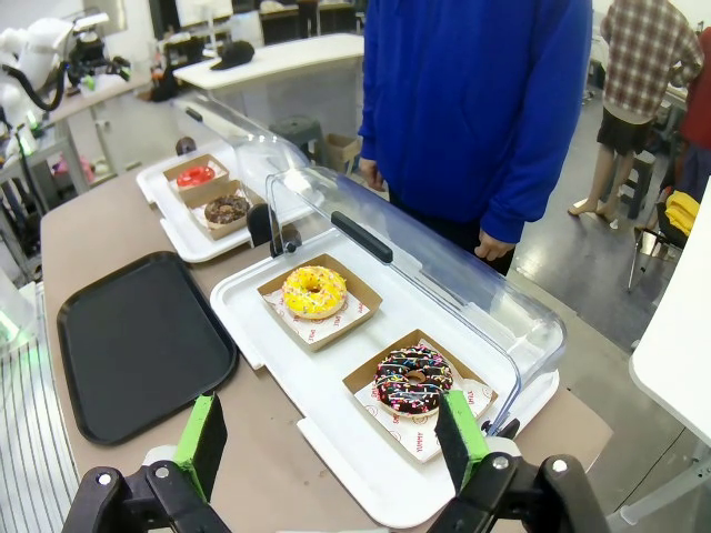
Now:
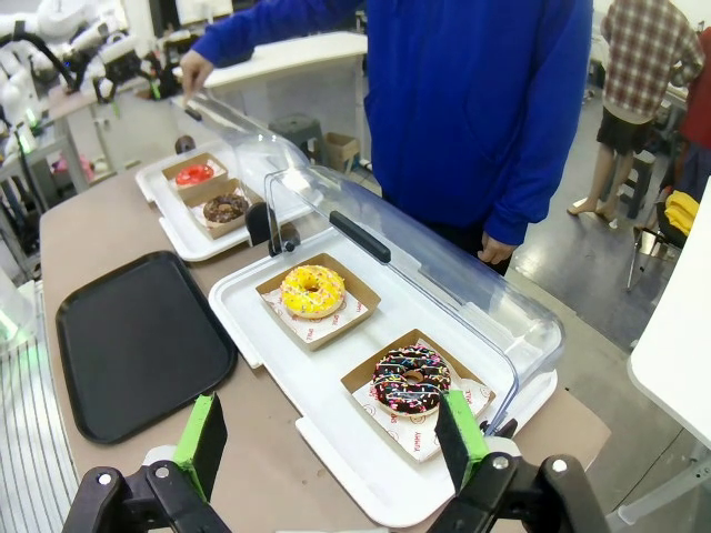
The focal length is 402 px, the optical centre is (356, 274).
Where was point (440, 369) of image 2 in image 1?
[442, 369]
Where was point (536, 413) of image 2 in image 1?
[537, 414]
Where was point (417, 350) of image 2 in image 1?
[419, 350]
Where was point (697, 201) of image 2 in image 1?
[697, 201]
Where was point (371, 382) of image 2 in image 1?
[373, 383]
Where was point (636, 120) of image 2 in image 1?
[635, 120]
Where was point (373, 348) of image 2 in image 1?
[375, 348]
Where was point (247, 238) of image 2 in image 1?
[248, 239]
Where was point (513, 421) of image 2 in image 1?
[516, 421]
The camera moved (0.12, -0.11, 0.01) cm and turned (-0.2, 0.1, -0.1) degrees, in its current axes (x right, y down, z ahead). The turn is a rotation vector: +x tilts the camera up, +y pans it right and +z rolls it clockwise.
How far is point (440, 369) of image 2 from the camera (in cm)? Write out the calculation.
Same point in image 1: (442, 369)
Lens distortion: small
Corrected for the turn = (442, 369) rotated by (0.2, -0.1, 0.1) degrees = (441, 368)
Parallax in x = 441 - 440 = 1 px, too small to triangulate
Depth by eye ≈ 47.1 cm
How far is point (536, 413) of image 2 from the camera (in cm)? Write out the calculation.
Same point in image 1: (537, 414)
Lens distortion: too large to triangulate
Depth by eye ≈ 45.8 cm
